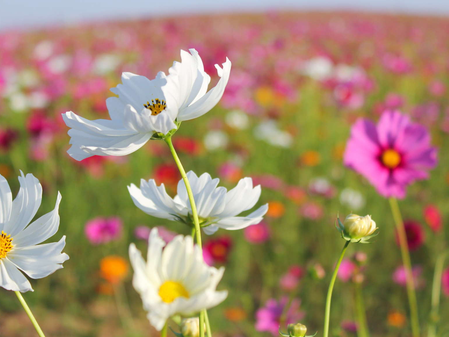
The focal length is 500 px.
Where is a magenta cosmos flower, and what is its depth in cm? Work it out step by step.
Pixel: (390, 152)
Endpoints: (348, 141), (435, 164)
Size in the image = sqrt((435 - 348)^2 + (164 - 141)^2) = 90 px
Physical size ≈ 7.0 cm
Distance from the camera = focal length * physical size / size in the image = 500 * 7.0 / 90 = 38.9 cm
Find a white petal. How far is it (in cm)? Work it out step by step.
Pixel: (105, 145)
Endpoints: (69, 148), (150, 138)
Size in the image = sqrt((150 - 69)^2 + (148 - 138)^2) = 82 px
Physical size ≈ 3.1 cm
Distance from the camera = focal length * physical size / size in the image = 500 * 3.1 / 82 = 18.9 cm
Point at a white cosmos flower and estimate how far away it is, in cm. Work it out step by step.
Pixel: (147, 108)
Endpoints: (67, 151), (231, 65)
Size in the image = sqrt((231 - 67)^2 + (151 - 65)^2) = 185 px
Physical size ≈ 7.3 cm
Distance from the camera = focal length * physical size / size in the image = 500 * 7.3 / 185 = 19.7 cm
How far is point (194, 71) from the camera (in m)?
0.204
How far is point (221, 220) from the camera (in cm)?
20.0
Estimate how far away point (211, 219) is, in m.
0.202
